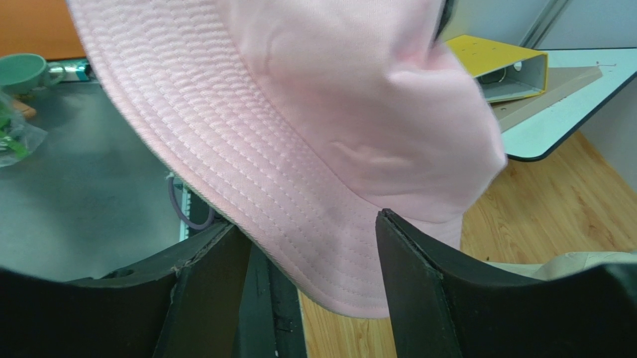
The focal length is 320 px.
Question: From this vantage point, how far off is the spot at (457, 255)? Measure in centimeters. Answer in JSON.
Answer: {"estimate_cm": 9.0}

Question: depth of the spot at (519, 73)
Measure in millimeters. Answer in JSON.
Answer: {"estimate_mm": 594}

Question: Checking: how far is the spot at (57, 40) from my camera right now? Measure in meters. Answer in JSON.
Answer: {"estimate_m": 0.652}

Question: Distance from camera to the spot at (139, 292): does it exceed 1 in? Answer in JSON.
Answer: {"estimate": true}

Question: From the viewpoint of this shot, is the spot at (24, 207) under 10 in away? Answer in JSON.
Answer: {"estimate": false}

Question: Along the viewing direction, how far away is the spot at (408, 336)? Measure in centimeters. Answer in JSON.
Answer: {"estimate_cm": 9.7}

